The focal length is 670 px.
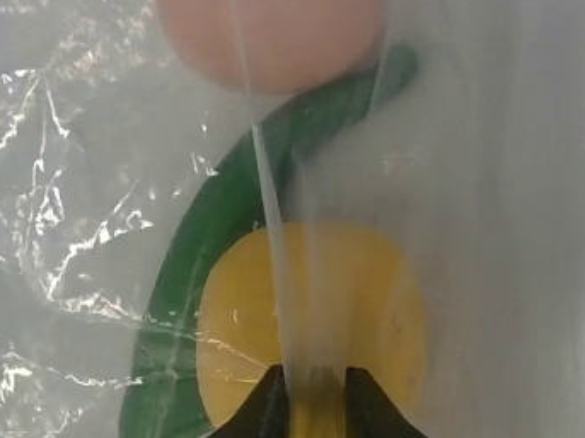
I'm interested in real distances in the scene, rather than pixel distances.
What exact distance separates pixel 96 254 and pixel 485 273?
127 millimetres

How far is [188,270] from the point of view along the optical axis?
0.214 m

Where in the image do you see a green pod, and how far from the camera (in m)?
(174, 331), 0.216 m

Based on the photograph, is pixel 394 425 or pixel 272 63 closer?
pixel 394 425

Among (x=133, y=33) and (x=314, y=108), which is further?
(x=133, y=33)

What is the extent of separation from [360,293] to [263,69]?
0.077 m

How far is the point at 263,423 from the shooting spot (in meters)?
0.104

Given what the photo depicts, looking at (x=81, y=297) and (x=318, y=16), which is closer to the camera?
(x=318, y=16)

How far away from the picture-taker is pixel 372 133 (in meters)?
0.196

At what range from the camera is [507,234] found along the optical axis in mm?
187

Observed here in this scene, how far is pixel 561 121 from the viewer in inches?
7.20

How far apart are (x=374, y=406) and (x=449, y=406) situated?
0.295 ft

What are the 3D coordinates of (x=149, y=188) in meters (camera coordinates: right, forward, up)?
(-0.046, 0.222, 0.010)

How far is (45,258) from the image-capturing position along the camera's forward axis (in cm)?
23.4

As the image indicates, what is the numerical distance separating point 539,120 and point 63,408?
0.182 m

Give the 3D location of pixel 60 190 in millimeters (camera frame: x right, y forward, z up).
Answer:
(-78, 231, 9)

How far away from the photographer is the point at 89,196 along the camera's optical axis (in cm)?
22.8

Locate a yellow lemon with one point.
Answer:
(336, 305)

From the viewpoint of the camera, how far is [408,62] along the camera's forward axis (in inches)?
7.64
